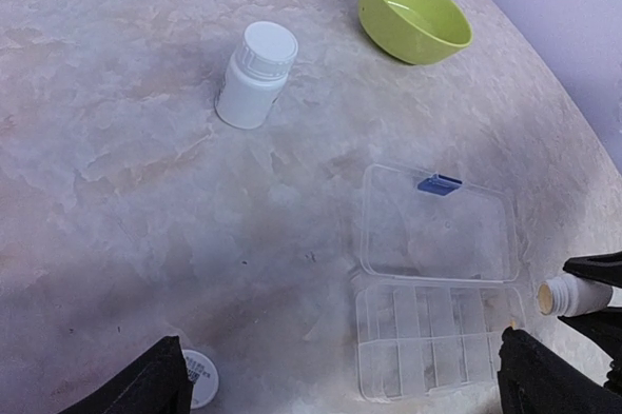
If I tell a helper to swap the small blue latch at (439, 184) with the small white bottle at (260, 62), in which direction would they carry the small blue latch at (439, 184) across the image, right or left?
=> left
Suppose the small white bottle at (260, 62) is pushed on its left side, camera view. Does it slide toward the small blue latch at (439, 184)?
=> yes
